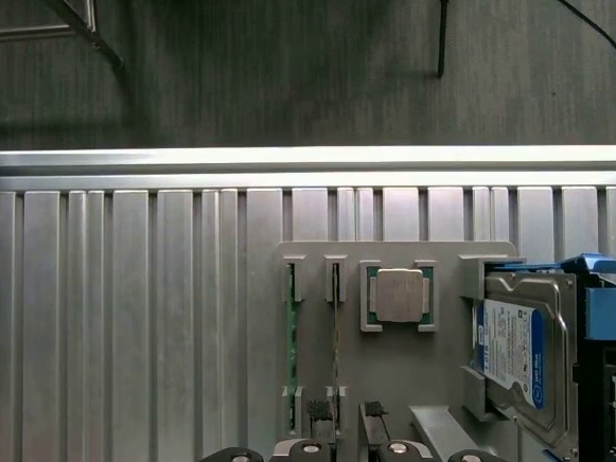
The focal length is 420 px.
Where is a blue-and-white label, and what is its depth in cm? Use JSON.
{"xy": [509, 342], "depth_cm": 28.1}
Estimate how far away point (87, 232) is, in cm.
36.7
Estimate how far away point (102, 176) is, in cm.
36.8
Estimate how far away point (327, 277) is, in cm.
33.8
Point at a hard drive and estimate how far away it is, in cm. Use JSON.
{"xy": [525, 318], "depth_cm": 26.0}
